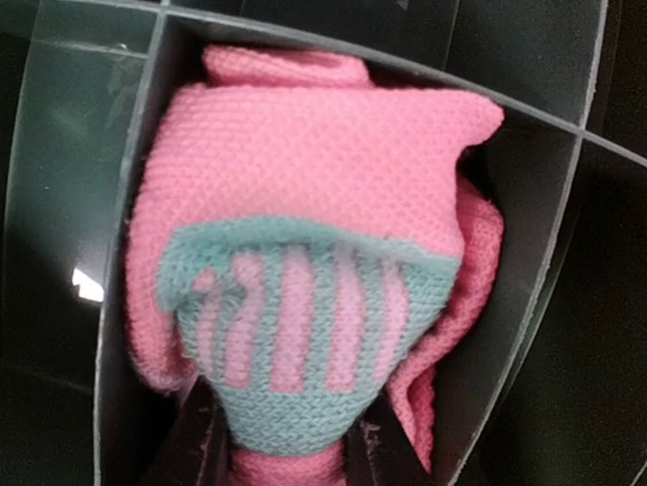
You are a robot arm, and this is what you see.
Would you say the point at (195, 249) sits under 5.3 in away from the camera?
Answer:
Yes
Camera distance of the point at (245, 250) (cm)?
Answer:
6.1 cm
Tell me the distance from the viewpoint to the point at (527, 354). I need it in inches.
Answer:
5.6 in
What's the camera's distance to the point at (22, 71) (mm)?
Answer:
102 mm
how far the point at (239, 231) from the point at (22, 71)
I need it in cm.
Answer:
9.8 cm
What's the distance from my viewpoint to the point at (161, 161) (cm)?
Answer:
6.1 cm
